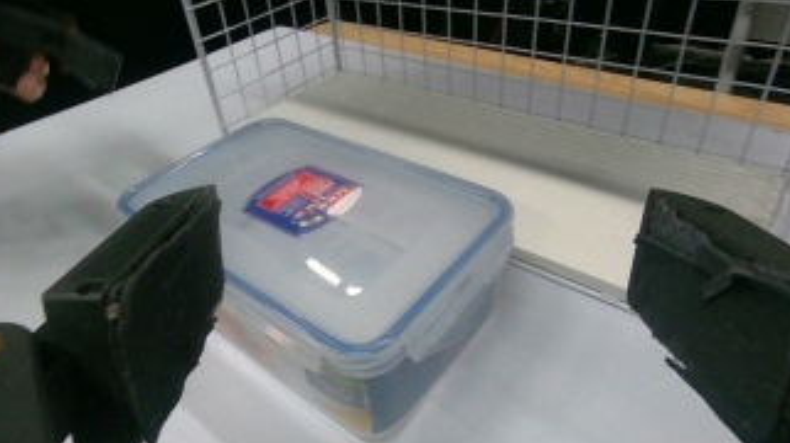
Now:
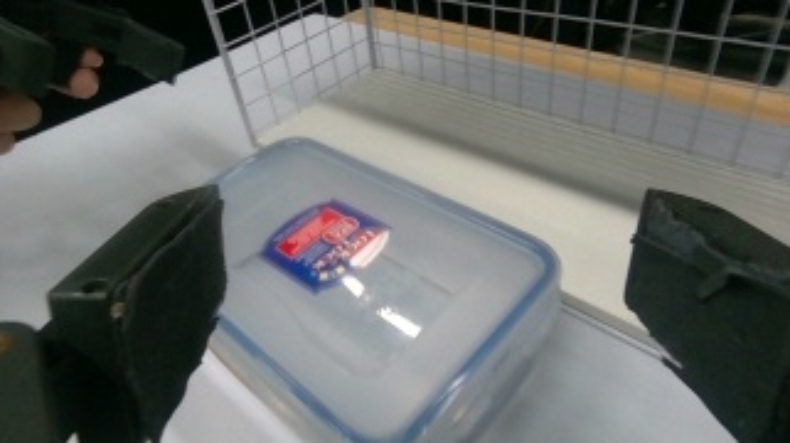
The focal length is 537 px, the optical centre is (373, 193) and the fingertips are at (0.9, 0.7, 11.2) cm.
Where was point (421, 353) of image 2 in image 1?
[393, 280]
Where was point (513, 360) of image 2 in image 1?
[473, 285]
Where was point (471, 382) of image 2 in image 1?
[437, 299]
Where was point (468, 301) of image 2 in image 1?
[433, 239]
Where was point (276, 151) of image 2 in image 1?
[253, 130]
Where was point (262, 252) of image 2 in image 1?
[245, 208]
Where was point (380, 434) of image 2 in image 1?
[359, 341]
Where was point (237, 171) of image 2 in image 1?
[214, 148]
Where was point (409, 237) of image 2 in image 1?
[379, 193]
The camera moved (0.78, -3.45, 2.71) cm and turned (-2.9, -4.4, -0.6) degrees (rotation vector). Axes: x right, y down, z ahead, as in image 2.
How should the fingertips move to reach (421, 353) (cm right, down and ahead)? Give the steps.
Same point in image 1: (393, 280)
Lens distortion: small
Without the rotation = (393, 280) rotated by (2.9, 4.4, 0.6) degrees = (433, 253)
Shift in y = 253 - 353 = -100 px
Pixels from centre = 253 - 193 = 60 px
Depth = (focal length * move down - pixels from centre * move ahead) / shift = (537 * (-3.45) - 60 * 2.71) / (-100) = (-1852.65 - 162.6) / (-100) = -2015.25 / (-100) = 20.2 cm
Right of the camera = (x - centre x) * depth / focal length = (421 - 373) * 20.2 / 537 = 1.8 cm
Down from the camera = (y - centre y) * depth / focal length = (353 - 193) * 20.2 / 537 = 6.0 cm
Offset = (right, down, depth) - fingertips = (1.8, 6.0, 20.2) - (0.9, 0.7, 11.2) = (0.9, 5.3, 9.0) cm
Is that point where the fingertips would close? no
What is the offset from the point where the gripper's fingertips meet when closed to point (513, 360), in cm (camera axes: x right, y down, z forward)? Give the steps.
Same point in image 1: (473, 285)
Lens distortion: small
Without the rotation = (473, 285) rotated by (2.9, 4.4, 0.6) degrees = (515, 260)
Shift in y = 260 - 360 = -100 px
Pixels from centre = 260 - 193 = 67 px
Depth = (focal length * move down - pixels from centre * move ahead) / shift = (537 * (-3.45) - 67 * 2.71) / (-100) = (-1852.65 - 181.57) / (-100) = -2034.22 / (-100) = 20.3 cm
Right of the camera = (x - centre x) * depth / focal length = (513 - 373) * 20.3 / 537 = 5.3 cm
Down from the camera = (y - centre y) * depth / focal length = (360 - 193) * 20.3 / 537 = 6.3 cm
Offset = (right, down, depth) - fingertips = (5.3, 6.3, 20.3) - (0.9, 0.7, 11.2) = (4.4, 5.6, 9.1) cm
Is that point where the fingertips would close? no
